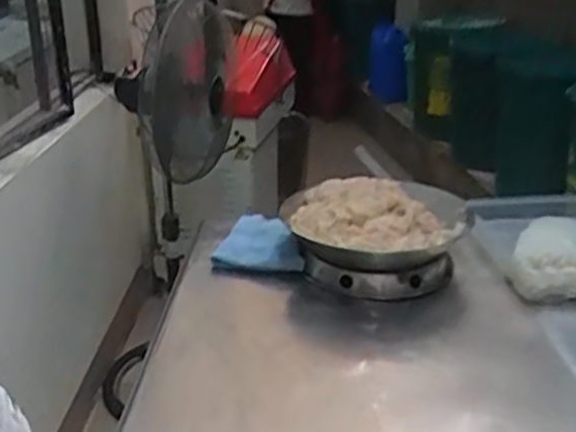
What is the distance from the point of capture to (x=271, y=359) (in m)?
0.916

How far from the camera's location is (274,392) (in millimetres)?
848

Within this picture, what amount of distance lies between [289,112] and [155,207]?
67.7cm

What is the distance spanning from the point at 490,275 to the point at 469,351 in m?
0.242

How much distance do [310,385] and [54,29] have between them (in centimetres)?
157.8

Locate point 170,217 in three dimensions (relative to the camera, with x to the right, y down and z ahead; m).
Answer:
(-0.338, 0.004, 2.036)

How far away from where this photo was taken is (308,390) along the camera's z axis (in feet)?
2.819

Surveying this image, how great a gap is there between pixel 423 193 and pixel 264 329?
0.409 metres

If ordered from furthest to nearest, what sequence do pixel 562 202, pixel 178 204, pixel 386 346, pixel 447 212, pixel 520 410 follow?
1. pixel 178 204
2. pixel 562 202
3. pixel 447 212
4. pixel 386 346
5. pixel 520 410

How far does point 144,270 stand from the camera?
269.5 cm

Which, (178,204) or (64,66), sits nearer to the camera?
(64,66)

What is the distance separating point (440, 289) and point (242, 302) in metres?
0.296

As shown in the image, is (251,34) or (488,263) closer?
(488,263)

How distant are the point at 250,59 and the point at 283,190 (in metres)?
0.533

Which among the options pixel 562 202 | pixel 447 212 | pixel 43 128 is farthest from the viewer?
pixel 43 128

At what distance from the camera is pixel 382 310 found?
1042mm

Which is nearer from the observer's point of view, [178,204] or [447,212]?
[447,212]

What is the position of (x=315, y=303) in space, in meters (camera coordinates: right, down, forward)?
(0.040, 0.130, 1.054)

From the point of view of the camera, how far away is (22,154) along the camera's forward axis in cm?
176.1

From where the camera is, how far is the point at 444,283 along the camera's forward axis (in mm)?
1067

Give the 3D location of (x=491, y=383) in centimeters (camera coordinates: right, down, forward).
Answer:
(24.9, 20.5, 87.6)

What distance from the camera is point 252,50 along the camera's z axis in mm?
2442

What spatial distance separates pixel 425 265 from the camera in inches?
42.39
